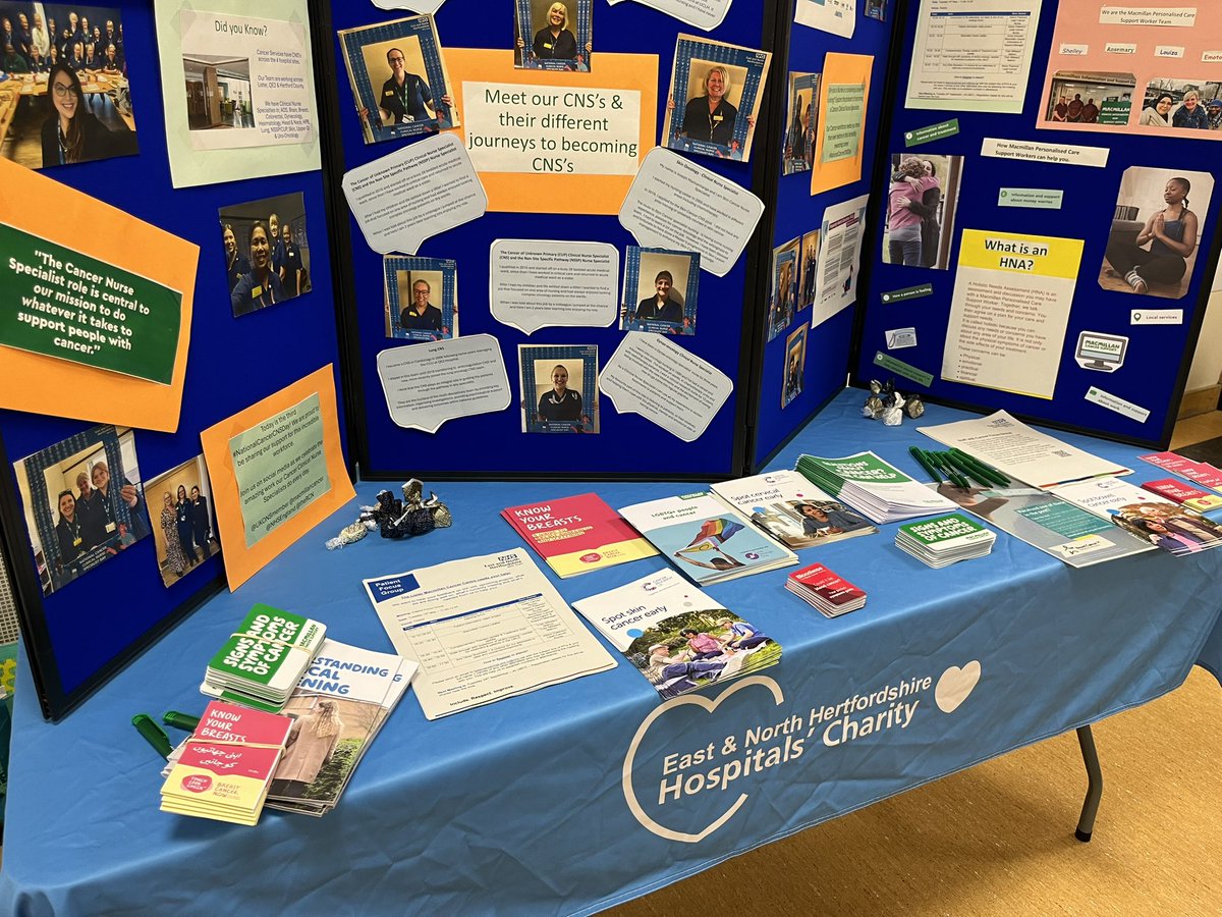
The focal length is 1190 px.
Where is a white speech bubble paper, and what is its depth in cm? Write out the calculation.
Position in the image: (414, 194)
Edge pixels: (353, 215), (475, 171)
Size in the image = sqrt((475 - 353)**2 + (215 - 171)**2) = 130 px
Actual size ~ 21.0 cm
Distance = focal length * actual size / size in the image = 1190 * 21.0 / 130 = 192.2 cm
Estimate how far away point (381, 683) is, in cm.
158.7
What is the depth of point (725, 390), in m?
2.134
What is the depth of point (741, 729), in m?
1.730
